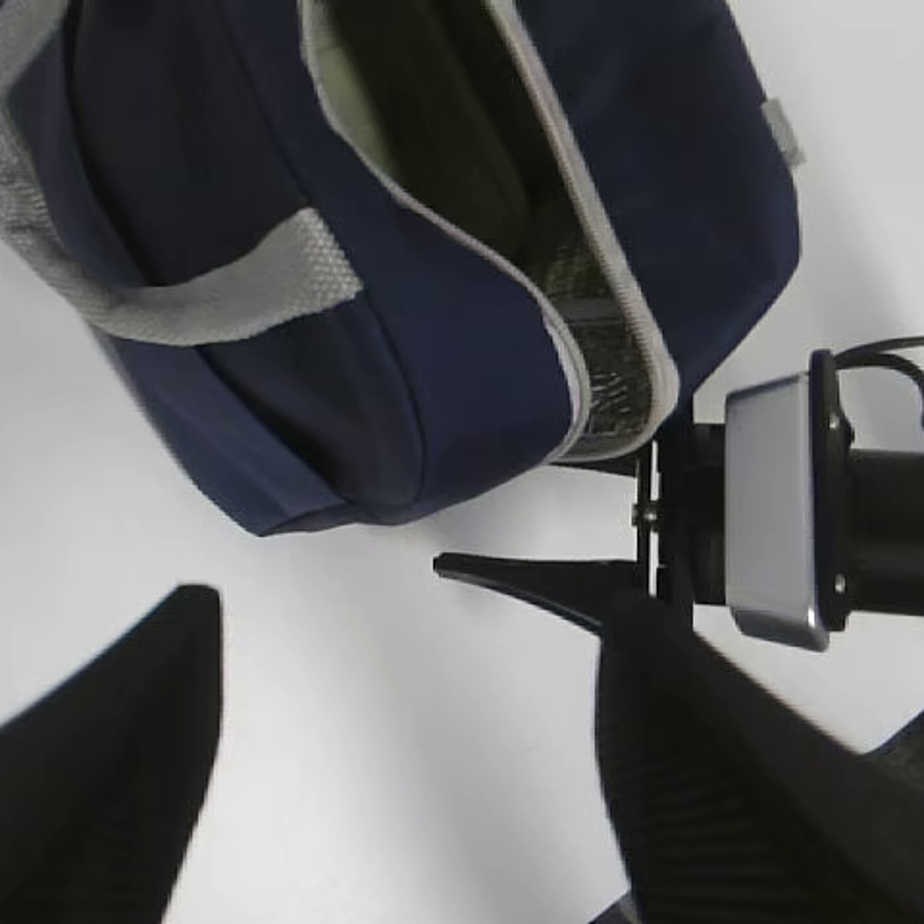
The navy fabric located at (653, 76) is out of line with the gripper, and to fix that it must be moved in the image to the left.
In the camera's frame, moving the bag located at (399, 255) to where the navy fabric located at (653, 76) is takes 7 cm to the right, 6 cm up and 7 cm forward.
